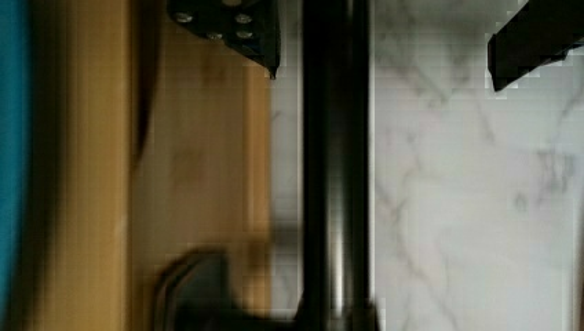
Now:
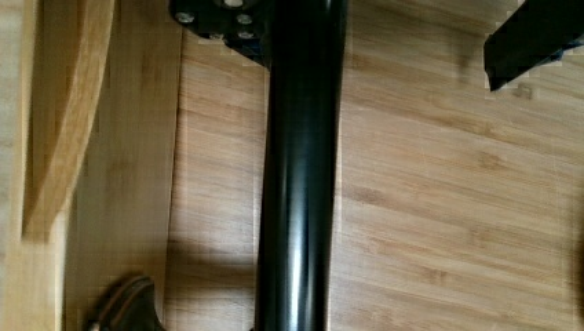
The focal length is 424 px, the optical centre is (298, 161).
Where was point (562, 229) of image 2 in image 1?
out of view
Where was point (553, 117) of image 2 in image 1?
out of view
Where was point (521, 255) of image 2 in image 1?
out of view
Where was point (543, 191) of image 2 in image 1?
out of view
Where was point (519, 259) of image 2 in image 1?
out of view
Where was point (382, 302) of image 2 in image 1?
out of view
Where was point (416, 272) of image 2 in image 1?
out of view
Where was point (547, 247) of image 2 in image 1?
out of view
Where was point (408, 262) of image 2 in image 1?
out of view
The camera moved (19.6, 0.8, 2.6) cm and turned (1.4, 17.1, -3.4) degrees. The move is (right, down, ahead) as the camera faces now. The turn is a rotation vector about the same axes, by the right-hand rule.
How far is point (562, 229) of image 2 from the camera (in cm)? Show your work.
In image 1: out of view, so can't triangulate
Estimated depth ≈ 20.4 cm
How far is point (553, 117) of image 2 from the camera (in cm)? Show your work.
In image 1: out of view, so can't triangulate
Estimated depth ≈ 20.5 cm
